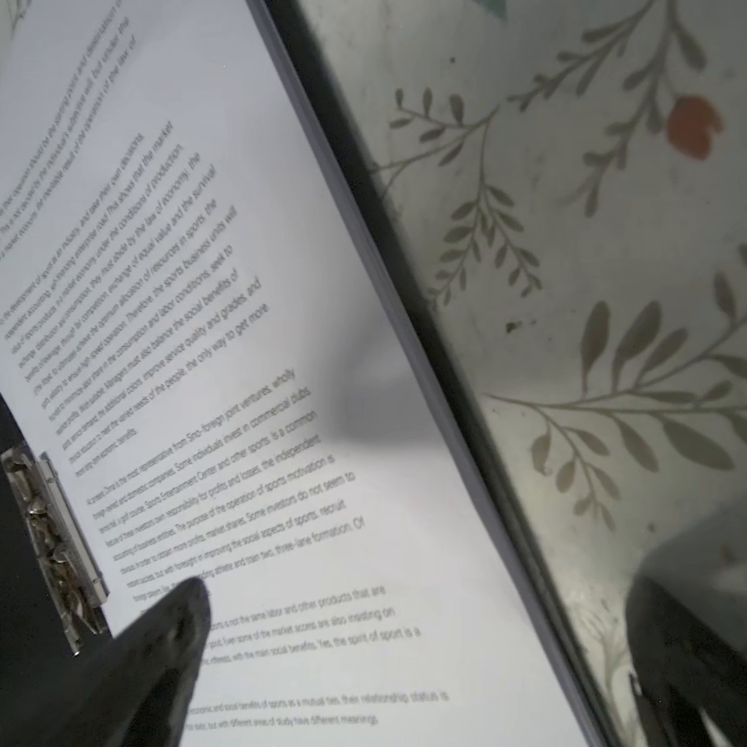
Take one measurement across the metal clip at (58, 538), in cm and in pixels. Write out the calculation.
Real span ≈ 9.7 cm
Endpoints: (22, 443), (94, 633)
Span in the image = √((94 − 22)² + (633 − 443)²) = 203 px
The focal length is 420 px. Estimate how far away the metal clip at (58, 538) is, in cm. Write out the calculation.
Depth = focal length × real span ÷ span in the image = 420 × 9.7 ÷ 203 = 20.1 cm
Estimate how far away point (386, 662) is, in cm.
13.1
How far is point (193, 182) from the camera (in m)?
0.129
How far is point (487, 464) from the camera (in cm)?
10.5
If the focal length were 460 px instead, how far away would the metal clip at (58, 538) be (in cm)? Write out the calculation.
Depth = focal length × real span ÷ span in the image = 460 × 9.7 ÷ 203 = 22.0 cm
